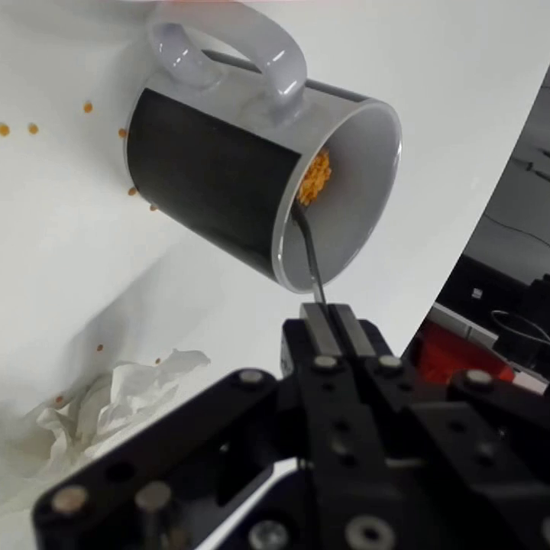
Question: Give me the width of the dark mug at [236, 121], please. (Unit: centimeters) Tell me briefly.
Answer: The width of the dark mug at [236, 121] is 12.8 centimeters.

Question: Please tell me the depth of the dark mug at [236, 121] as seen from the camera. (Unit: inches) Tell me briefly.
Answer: The dark mug at [236, 121] appears at a camera distance of 8.2 inches.

